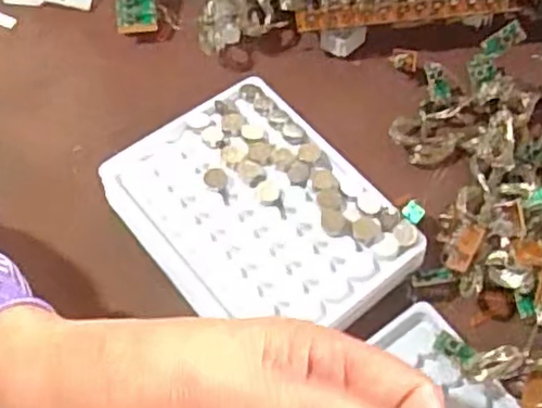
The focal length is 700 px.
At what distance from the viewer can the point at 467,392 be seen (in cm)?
30.2

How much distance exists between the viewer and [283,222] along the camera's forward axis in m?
0.325

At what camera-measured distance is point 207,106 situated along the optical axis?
1.179 ft

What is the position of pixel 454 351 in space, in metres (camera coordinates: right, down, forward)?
(0.079, 0.063, 0.294)

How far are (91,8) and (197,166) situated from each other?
162mm

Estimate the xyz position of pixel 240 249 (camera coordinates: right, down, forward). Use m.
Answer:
(-0.014, 0.020, 0.320)

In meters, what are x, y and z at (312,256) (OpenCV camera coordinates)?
(0.019, 0.024, 0.315)

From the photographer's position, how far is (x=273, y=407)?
0.630ft

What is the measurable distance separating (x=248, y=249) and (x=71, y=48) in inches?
7.21

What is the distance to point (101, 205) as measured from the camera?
364 millimetres

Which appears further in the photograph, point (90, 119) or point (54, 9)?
point (54, 9)

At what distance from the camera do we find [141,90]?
0.399 m

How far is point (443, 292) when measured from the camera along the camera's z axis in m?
0.324

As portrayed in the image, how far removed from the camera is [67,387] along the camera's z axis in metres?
0.215

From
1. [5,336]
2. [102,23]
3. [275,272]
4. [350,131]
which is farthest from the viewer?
[102,23]

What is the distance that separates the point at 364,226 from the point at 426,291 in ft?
0.138

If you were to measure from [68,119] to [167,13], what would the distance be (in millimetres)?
86

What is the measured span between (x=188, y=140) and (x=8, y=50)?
0.147 metres

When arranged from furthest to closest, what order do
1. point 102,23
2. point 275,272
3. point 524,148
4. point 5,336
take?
point 102,23 → point 524,148 → point 275,272 → point 5,336

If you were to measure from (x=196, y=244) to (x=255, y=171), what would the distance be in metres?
0.045

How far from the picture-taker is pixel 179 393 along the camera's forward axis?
203 mm

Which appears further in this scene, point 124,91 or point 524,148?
point 124,91

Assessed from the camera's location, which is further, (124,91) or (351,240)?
(124,91)
